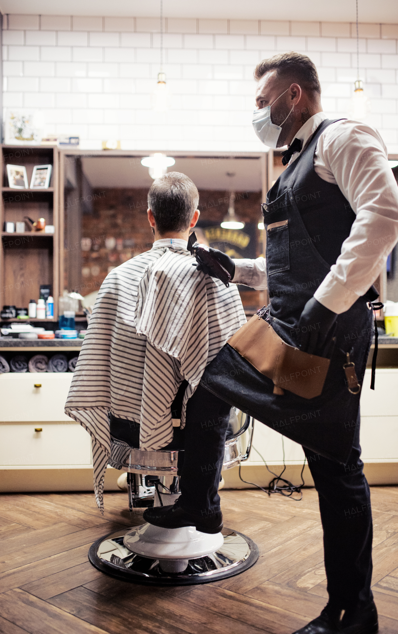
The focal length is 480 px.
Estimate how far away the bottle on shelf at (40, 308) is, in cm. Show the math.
Opposite edges: (41, 298), (41, 318)
True size ≈ 12.4 cm
Size in the image = 318 − 298 = 20 px
Depth = focal length × true size ÷ size in the image = 480 × 12.4 ÷ 20 = 297.6 cm
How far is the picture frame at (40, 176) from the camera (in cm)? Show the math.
Opposite edges: (40, 165), (40, 188)
True size ≈ 14.6 cm
Size in the image = 188 − 165 = 23 px
Depth = focal length × true size ÷ size in the image = 480 × 14.6 ÷ 23 = 304.7 cm
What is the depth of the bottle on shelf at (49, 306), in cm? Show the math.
Opposite edges: (49, 296), (49, 318)
True size ≈ 13.9 cm
Size in the image = 318 − 296 = 22 px
Depth = focal length × true size ÷ size in the image = 480 × 13.9 ÷ 22 = 303.3 cm
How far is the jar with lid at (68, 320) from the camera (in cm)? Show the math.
Opposite edges: (67, 310), (67, 329)
True size ≈ 11.3 cm
Size in the image = 329 − 310 = 19 px
Depth = focal length × true size ÷ size in the image = 480 × 11.3 ÷ 19 = 285.5 cm
